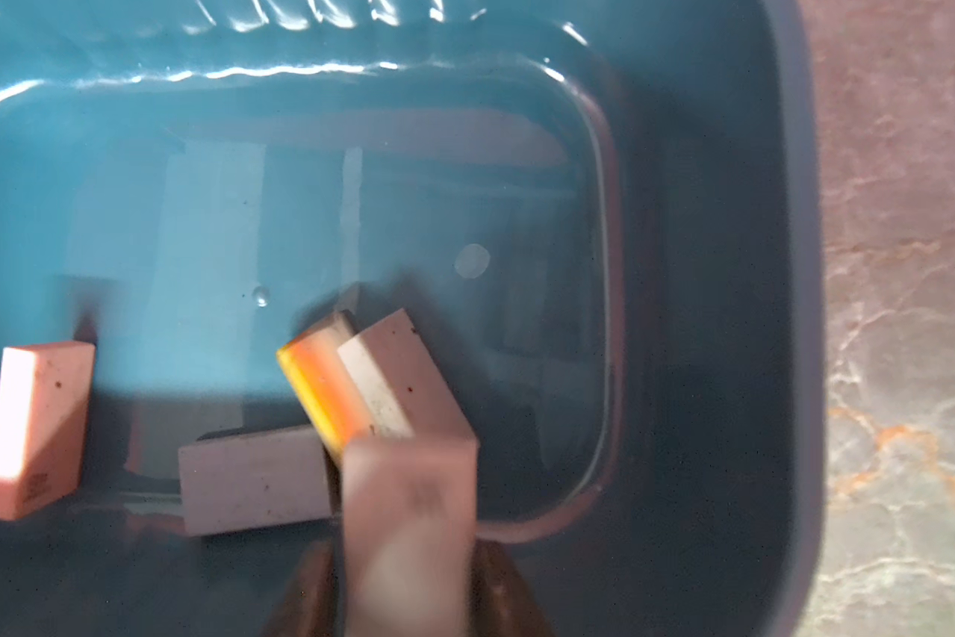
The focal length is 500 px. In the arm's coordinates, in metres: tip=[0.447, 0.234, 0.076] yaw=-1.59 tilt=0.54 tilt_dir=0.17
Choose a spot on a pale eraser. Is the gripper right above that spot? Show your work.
Pale eraser: pixel (45, 381)
Where the gripper would land: (410, 576)
Offset right in the image ≈ -0.108 m
Offset up in the image ≈ 0.029 m
Image right, in the arm's axes = (cos(yaw), sin(yaw)) = (cos(-1.59), sin(-1.59)) = (-0.019, -1.000)
Image up, in the arm's axes = (-sin(yaw), cos(yaw)) = (1.000, -0.019)
Move = offset right * image right + offset up * image up = -0.108 * (-0.019, -1.000) + 0.029 * (1.000, -0.019) = (0.031, 0.107) m
Goal = tip + move = (0.447, 0.234) + (0.031, 0.107) = (0.478, 0.341) m
Distance to move = sqrt(0.031^2 + 0.107^2) = 0.111 m
Lined up (within 0.02 m)? 0.111 >= 0.02, so no
